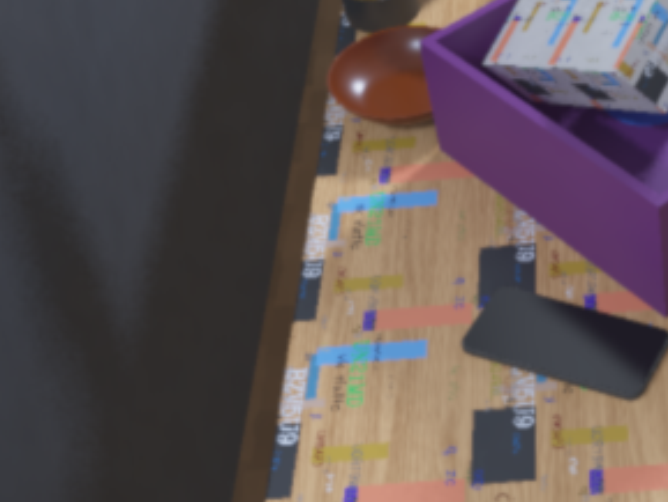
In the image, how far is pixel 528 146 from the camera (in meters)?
1.257

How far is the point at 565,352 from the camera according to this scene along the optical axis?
1.191 metres

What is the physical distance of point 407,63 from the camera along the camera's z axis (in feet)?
4.921

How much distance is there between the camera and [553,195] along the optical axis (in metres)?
1.263

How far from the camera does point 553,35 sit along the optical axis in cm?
127.3

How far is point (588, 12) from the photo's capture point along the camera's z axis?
4.085ft
